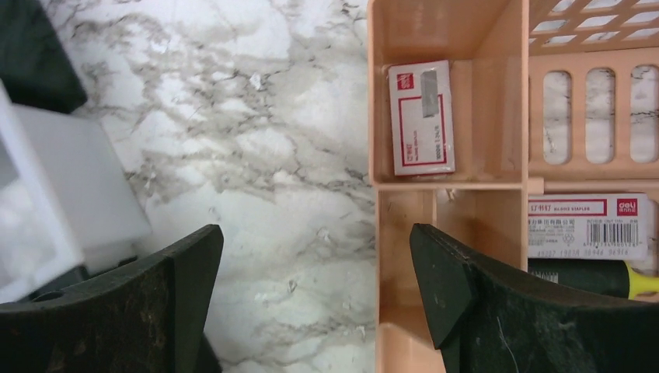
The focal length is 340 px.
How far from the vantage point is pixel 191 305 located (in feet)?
0.38

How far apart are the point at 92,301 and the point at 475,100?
0.21 m

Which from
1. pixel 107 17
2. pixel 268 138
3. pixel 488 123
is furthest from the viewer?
pixel 107 17

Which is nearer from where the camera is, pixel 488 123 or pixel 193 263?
pixel 193 263

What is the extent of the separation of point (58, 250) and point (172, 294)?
0.14 metres

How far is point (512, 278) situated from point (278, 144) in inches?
7.43

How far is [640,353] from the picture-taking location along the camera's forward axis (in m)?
0.04

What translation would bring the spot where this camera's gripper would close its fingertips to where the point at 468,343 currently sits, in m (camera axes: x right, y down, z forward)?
(0.044, 0.024, -0.058)

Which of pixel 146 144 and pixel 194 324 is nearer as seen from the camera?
pixel 194 324

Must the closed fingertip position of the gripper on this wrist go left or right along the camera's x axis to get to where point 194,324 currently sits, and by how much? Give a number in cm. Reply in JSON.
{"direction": "left", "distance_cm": 4.1}

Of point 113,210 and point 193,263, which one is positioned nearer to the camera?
point 193,263

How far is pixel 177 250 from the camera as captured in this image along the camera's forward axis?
0.11m

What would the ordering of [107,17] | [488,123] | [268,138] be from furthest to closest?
[107,17]
[268,138]
[488,123]

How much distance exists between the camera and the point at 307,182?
0.24 metres

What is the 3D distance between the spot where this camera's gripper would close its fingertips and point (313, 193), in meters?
0.09

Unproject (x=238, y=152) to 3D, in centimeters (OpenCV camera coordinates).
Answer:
(-6.9, -2.7, 24.9)

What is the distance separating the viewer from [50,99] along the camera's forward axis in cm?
25.5

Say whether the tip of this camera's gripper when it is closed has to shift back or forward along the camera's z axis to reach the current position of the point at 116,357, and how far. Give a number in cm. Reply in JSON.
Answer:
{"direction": "back", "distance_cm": 7.5}

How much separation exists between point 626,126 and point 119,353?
10.69 inches

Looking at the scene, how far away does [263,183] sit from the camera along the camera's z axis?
0.25 meters

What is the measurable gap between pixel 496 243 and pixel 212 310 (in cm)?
20.6

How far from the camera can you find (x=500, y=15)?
166mm

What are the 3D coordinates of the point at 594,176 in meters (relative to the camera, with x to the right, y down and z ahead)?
(0.163, -0.008, 0.207)

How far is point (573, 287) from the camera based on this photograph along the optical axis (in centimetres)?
19.5

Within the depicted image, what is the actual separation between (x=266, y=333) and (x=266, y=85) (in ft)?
0.60

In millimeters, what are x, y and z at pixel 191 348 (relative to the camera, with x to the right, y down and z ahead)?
(-48, 54, 114)

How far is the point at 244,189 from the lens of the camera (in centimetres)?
24.9
